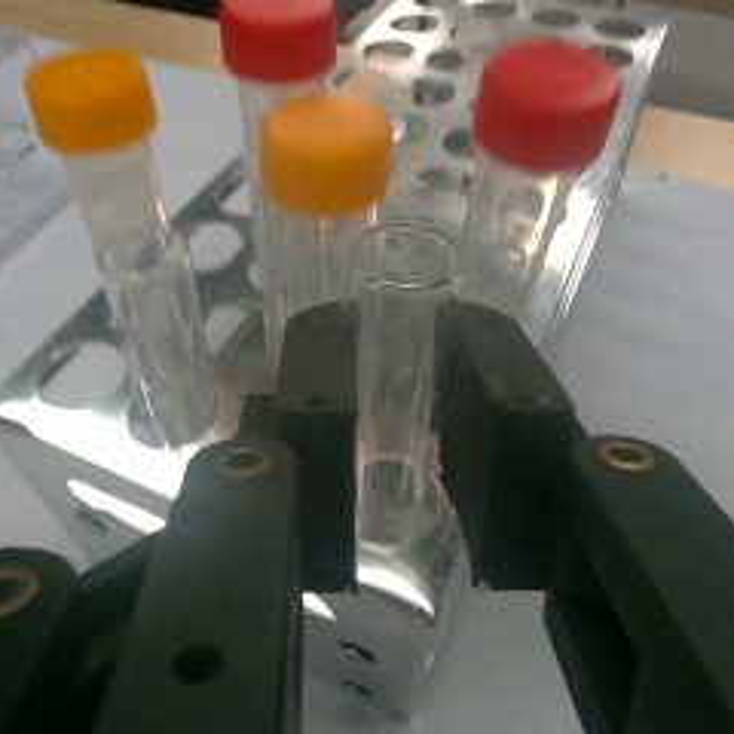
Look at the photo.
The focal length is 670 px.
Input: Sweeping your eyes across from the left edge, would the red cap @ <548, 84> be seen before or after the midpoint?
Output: After
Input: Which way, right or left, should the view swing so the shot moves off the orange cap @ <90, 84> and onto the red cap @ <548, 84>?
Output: Right
